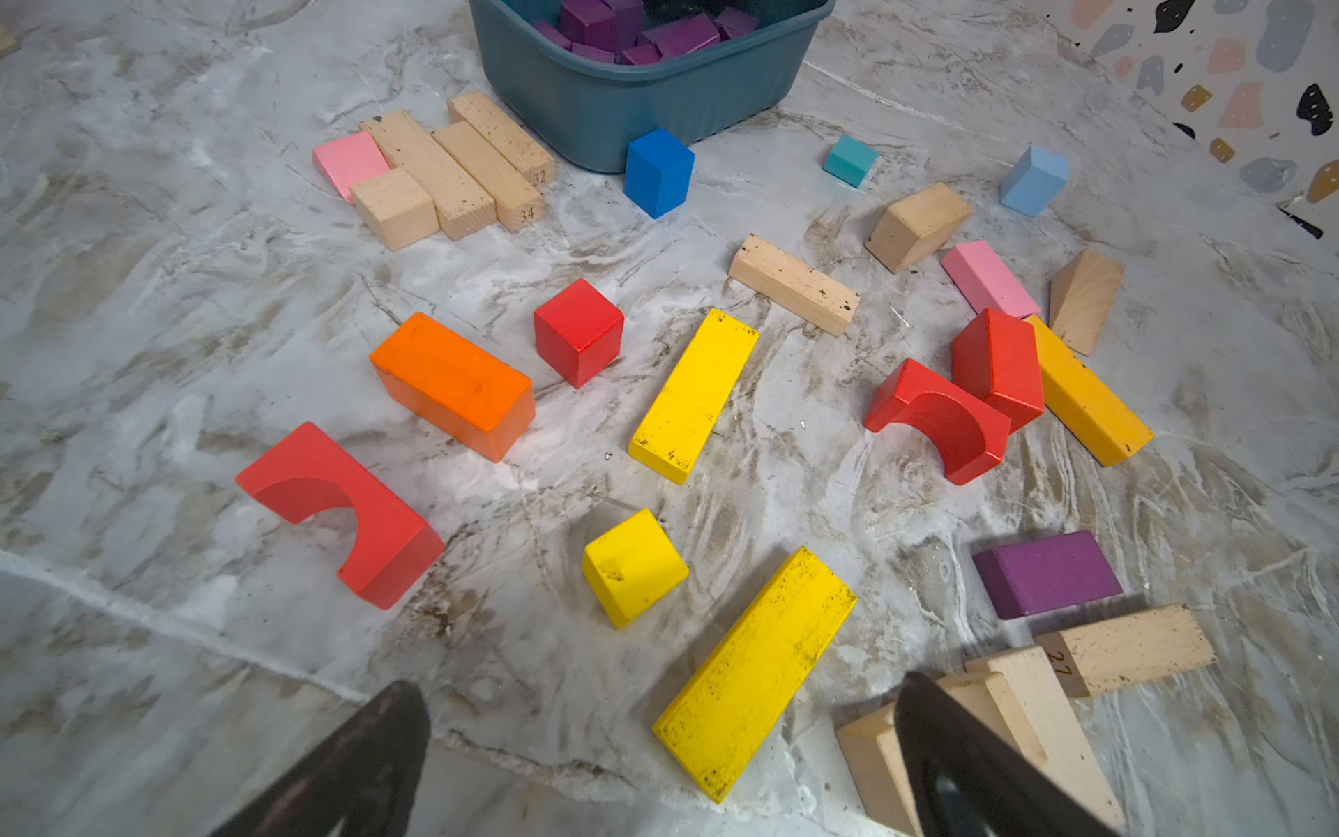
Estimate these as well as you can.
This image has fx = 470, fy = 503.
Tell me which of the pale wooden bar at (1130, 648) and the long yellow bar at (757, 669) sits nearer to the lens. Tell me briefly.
The long yellow bar, by the look of it.

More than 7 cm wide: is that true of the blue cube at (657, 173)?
nope

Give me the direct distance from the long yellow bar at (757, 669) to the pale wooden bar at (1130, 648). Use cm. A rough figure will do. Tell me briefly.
Somewhere around 17 cm.

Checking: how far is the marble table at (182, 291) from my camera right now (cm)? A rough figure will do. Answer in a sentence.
The depth is 21 cm.

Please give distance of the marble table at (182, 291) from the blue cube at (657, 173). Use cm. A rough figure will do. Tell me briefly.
Straight line: 23 cm.

